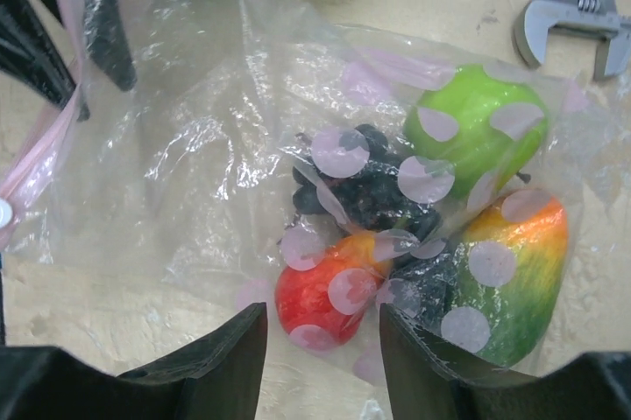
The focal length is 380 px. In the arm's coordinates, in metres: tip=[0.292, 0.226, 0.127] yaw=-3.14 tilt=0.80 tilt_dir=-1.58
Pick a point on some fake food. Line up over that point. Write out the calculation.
Fake food: at (414, 219)
Spot straight below the gripper: (321, 290)
Error right in the picture ≈ 0.045 m
Error up in the picture ≈ 0.037 m
Picture right, in the arm's axes = (cos(yaw), sin(yaw)) = (cos(-3.14), sin(-3.14)) = (-1.000, -0.002)
Picture up, in the arm's axes = (-sin(yaw), cos(yaw)) = (0.002, -1.000)
Move = error right × picture right + error up × picture up = 0.045 × (-1.000, -0.002) + 0.037 × (0.002, -1.000) = (-0.045, -0.037) m
Goal = tip + move = (0.292, 0.226) + (-0.045, -0.037) = (0.247, 0.189) m
Length of the move = √((-0.045)² + (-0.037)²) = 0.058 m
Lined up to begin with (within 0.02 m)? 0.058 ≥ 0.02, so no
